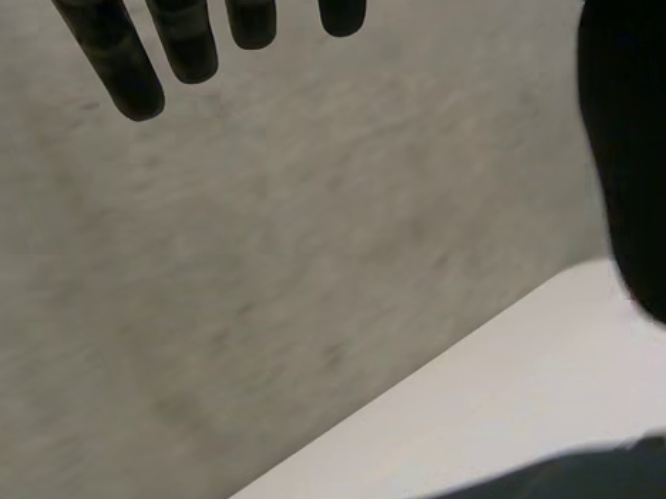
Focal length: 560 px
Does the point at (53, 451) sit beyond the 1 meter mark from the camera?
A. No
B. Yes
A.
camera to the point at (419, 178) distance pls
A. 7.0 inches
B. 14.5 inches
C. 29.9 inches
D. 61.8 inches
C.
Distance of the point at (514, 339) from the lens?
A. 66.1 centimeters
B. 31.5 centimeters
A.
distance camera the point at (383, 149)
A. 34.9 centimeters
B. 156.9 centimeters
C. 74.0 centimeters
C.
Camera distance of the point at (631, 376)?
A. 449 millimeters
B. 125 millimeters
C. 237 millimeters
A.
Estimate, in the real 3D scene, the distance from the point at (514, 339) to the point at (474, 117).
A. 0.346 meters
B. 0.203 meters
A.
